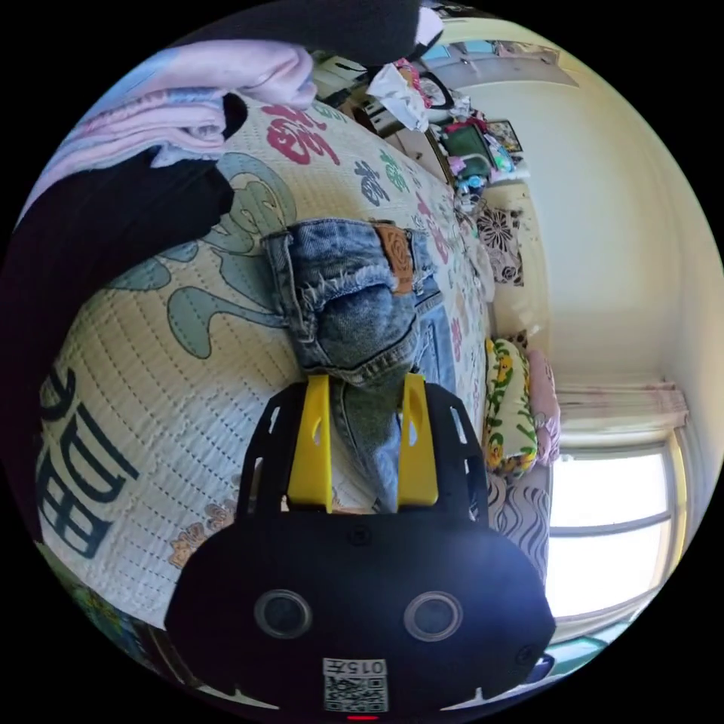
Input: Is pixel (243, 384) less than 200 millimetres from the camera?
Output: Yes.
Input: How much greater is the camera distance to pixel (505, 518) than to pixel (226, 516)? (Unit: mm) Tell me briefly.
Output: My estimate is 750 millimetres.
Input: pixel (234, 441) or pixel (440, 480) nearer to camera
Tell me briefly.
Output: Pixel (440, 480).
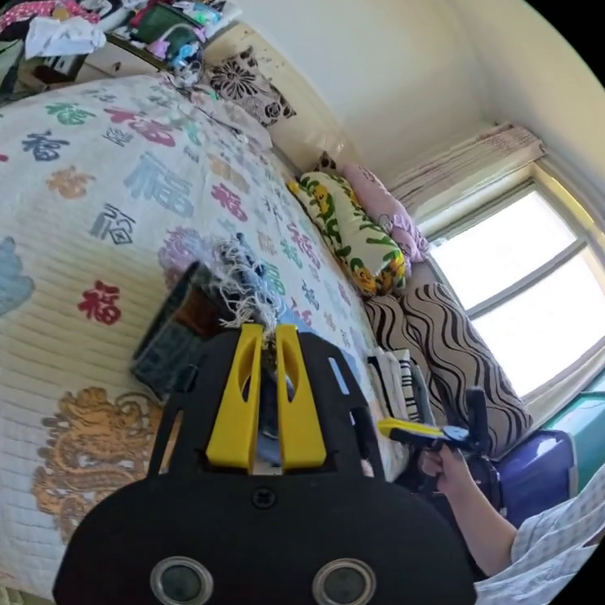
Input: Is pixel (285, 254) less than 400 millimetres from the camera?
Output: No.
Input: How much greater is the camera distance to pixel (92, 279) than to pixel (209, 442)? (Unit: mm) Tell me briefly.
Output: My estimate is 112 millimetres.
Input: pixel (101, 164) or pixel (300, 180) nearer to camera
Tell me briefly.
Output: Pixel (101, 164).
